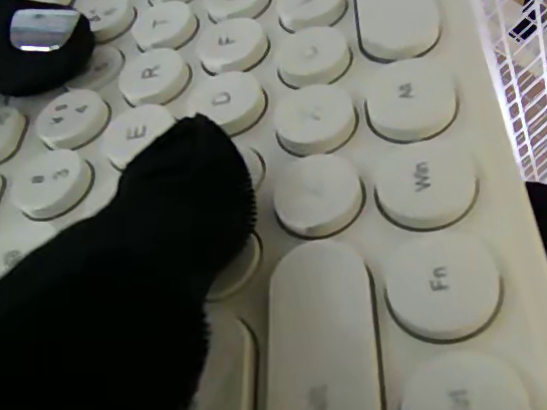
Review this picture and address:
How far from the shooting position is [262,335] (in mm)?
88

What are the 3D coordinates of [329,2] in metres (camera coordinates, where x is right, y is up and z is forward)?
(0.013, 0.044, 0.126)

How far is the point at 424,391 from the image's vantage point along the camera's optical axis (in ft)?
0.24

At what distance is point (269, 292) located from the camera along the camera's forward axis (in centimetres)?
8.9

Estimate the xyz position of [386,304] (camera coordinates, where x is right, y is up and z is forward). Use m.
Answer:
(0.018, -0.015, 0.083)

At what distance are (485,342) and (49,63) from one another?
0.403 feet

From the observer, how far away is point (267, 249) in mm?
97

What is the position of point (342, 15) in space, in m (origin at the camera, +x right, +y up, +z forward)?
(0.016, 0.042, 0.127)

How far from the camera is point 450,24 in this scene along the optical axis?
0.372 feet

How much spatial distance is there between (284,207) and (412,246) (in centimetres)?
2.4

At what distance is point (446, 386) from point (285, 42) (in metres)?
0.08

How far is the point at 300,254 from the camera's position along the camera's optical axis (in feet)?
0.30

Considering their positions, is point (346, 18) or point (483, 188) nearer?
point (483, 188)

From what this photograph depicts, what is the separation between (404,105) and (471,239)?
0.101ft

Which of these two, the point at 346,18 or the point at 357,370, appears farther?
the point at 346,18

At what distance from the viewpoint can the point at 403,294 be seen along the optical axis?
0.08 metres

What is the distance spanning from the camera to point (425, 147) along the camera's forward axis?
0.10m

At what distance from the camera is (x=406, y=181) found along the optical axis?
0.09 m

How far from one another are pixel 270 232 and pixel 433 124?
0.04 meters

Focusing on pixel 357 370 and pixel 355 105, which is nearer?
pixel 357 370

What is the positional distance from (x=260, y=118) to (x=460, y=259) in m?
0.06
